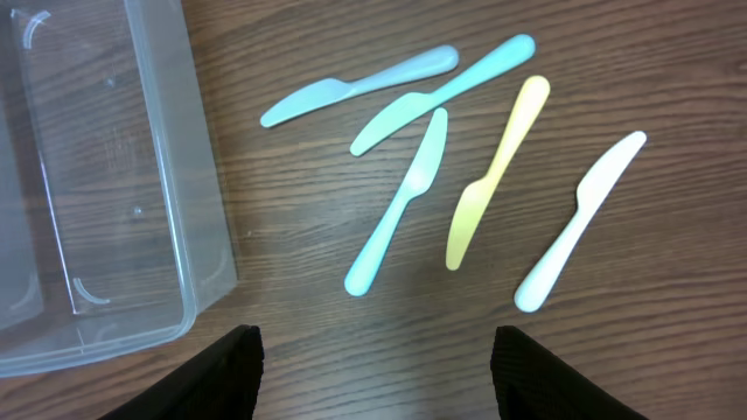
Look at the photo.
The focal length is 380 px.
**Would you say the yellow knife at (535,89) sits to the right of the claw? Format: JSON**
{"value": true}

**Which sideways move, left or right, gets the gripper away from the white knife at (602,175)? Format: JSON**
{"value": "left"}

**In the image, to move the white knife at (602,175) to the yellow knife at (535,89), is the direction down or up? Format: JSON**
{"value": "up"}

